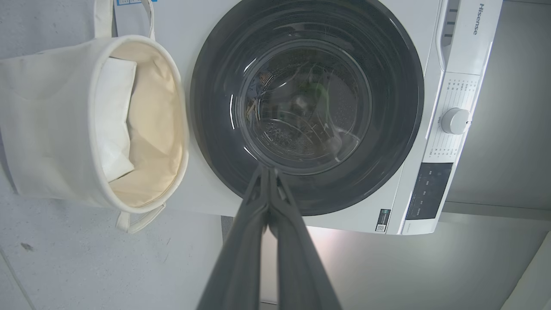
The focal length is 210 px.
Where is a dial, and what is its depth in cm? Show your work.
Pixel: (456, 119)
Opposite edges: (453, 134), (458, 108)
Apparent size = sqrt((458 - 453)^2 + (134 - 108)^2) = 26 px
Actual size: about 4.7 cm
Distance from the camera = focal length * actual size / apparent size = 210 * 4.7 / 26 = 38.0 cm
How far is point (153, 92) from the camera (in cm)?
39.8
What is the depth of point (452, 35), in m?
0.330
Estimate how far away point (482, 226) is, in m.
1.178
